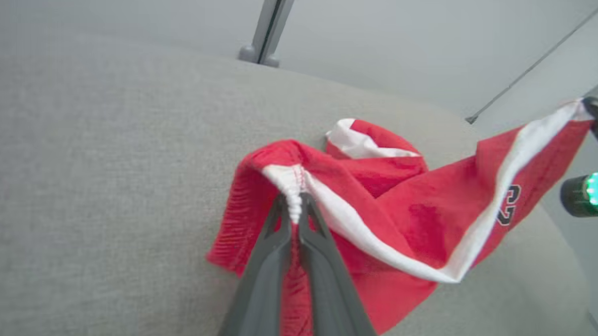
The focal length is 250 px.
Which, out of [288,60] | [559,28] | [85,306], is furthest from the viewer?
[559,28]

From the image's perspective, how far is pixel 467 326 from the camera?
235 millimetres

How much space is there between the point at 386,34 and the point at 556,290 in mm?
715

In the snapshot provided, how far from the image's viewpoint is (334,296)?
0.060 meters

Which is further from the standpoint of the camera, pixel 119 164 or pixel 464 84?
pixel 464 84

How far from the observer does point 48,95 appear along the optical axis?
0.195 meters

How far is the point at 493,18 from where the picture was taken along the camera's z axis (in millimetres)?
792

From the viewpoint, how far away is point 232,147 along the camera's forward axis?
239 mm

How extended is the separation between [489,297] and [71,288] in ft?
1.294

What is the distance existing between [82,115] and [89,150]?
0.040m

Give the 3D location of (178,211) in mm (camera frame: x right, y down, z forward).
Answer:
(-88, 32, 178)

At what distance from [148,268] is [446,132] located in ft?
2.000

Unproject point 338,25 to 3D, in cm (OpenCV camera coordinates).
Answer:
(10.4, -38.0, 66.7)

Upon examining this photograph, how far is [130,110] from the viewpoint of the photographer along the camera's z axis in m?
0.219

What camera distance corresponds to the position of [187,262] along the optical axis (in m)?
0.159

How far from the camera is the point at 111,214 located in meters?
0.158

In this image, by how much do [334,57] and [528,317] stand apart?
720 millimetres

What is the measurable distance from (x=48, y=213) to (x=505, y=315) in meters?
0.448

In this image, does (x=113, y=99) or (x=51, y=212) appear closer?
(x=51, y=212)

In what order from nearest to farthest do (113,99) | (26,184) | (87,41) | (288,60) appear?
(26,184) < (113,99) < (87,41) < (288,60)

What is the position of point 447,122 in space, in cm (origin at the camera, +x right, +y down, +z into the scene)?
(36.8, -11.2, 60.8)

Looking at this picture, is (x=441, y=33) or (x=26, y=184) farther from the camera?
(x=441, y=33)

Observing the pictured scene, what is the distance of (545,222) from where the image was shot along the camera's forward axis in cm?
49.8
